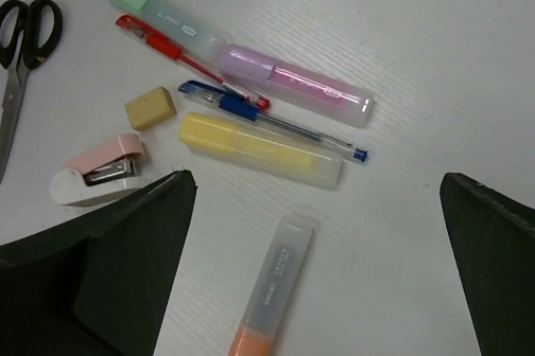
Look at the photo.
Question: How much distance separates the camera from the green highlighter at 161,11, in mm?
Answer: 324

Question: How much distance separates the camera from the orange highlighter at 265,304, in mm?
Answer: 268

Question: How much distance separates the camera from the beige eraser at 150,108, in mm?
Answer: 308

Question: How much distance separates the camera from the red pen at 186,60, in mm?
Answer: 319

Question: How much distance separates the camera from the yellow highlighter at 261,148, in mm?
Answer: 287

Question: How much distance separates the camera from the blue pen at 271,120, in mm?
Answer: 299

